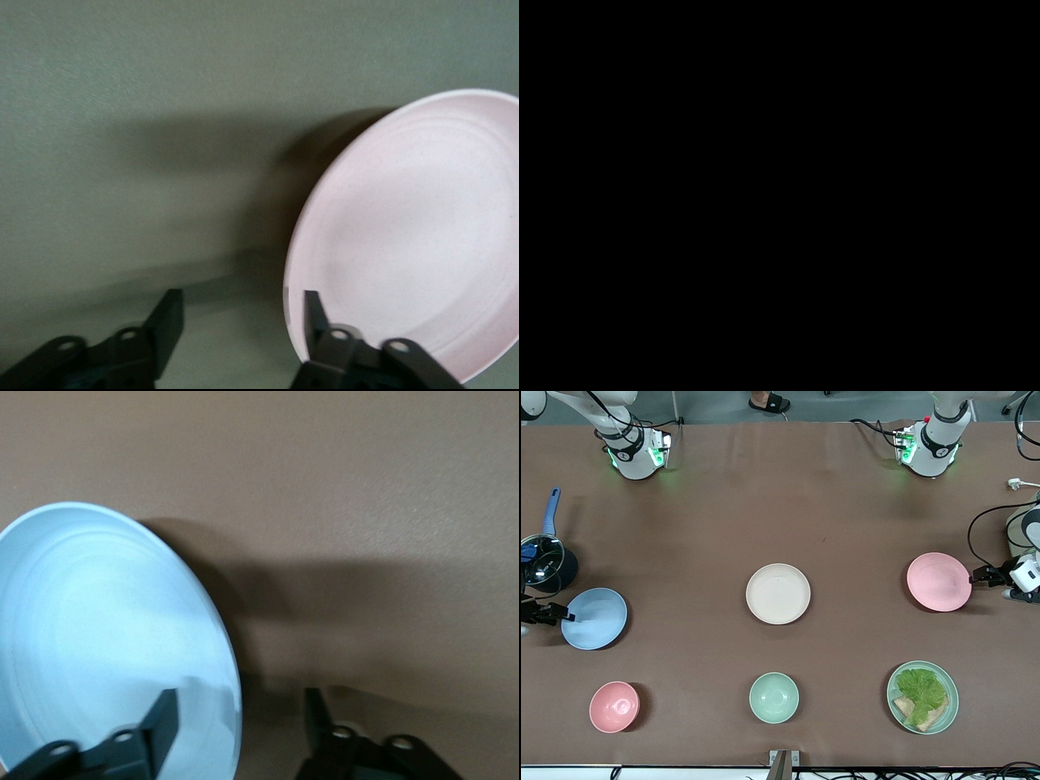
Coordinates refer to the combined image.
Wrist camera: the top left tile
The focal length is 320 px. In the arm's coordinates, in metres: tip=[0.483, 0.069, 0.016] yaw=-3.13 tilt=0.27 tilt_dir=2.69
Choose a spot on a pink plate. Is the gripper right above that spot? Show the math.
Pink plate: at (413, 235)
Spot straight below the gripper: (235, 296)
Gap right in the picture ~ 0.117 m
Gap up in the picture ~ 0.027 m
Picture right, in the arm's axes = (cos(yaw), sin(yaw)) = (cos(-3.13), sin(-3.13)) = (-1.000, -0.012)
Picture up, in the arm's axes = (-sin(yaw), cos(yaw)) = (0.012, -1.000)
Move = gap right * picture right + gap up * picture up = 0.117 * (-1.000, -0.012) + 0.027 * (0.012, -1.000) = (-0.117, -0.028) m
Target = tip + move = (0.483, 0.069) + (-0.117, -0.028) = (0.366, 0.041) m
Length of the move = sqrt((-0.117)**2 + (-0.028)**2) = 0.120 m
Lined up (within 0.02 m)? 0.120 >= 0.02, so no
